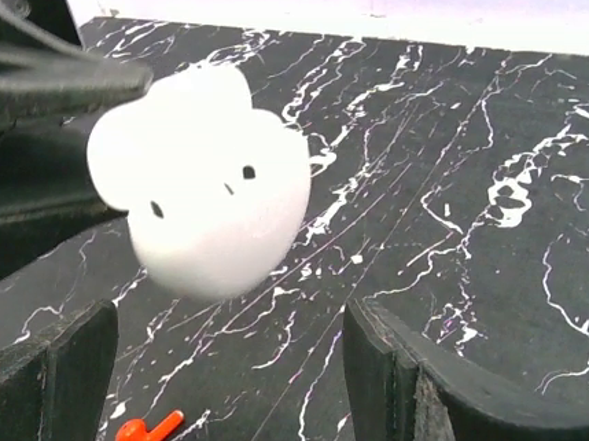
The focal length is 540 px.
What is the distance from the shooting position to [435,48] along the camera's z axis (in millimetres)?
480

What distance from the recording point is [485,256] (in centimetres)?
30.1

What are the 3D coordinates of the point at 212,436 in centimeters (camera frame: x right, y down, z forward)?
(-3.9, 10.1, 24.6)

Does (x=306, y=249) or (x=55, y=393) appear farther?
(x=306, y=249)

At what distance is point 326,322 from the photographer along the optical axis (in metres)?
0.285

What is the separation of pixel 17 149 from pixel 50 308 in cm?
19.4

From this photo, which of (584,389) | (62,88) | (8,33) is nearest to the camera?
(62,88)

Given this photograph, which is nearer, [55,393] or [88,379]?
[55,393]

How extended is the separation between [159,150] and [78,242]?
0.927ft

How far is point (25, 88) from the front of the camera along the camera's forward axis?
116 mm

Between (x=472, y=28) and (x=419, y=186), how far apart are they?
0.212m

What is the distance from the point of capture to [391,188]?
355 millimetres

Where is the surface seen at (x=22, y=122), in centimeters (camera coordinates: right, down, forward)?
(-6.1, -2.2, 11.9)

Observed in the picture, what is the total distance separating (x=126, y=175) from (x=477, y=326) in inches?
8.26

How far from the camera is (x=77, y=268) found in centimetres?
34.8

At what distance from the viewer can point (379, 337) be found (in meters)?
0.112

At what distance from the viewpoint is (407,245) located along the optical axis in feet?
1.037

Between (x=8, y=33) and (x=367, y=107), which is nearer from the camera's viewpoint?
(x=8, y=33)

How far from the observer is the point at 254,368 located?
0.887ft

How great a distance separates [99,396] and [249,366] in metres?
0.152

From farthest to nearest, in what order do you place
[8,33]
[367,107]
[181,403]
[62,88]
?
[367,107], [181,403], [8,33], [62,88]

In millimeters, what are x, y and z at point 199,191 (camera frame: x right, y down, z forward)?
(-20, -6, 112)

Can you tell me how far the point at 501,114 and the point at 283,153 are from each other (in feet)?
1.019
